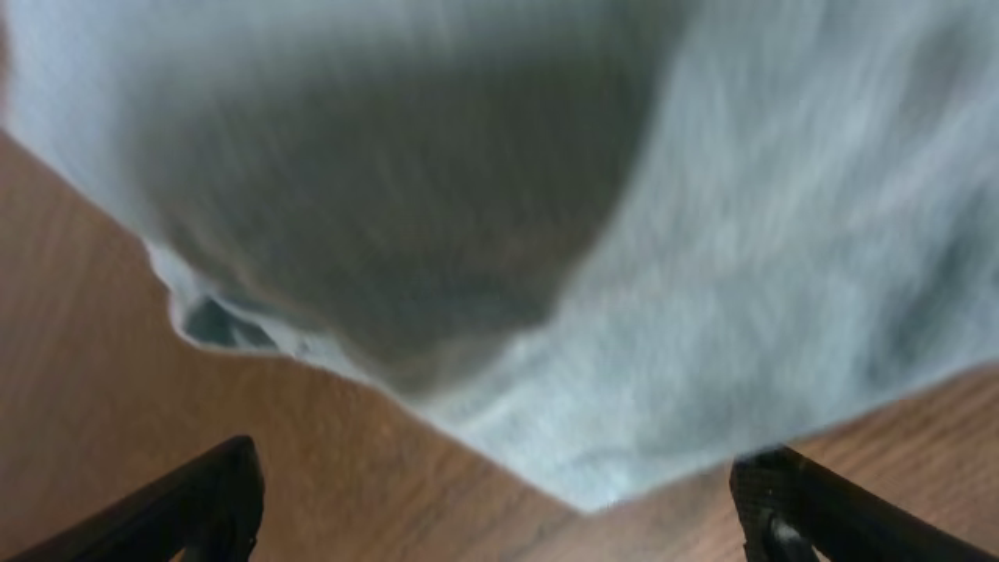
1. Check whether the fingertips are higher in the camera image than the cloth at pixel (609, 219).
No.
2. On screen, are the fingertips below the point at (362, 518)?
No.
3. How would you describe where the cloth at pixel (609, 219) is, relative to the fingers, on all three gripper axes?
22 millimeters to the right, 39 millimeters up and 26 millimeters forward to get there.
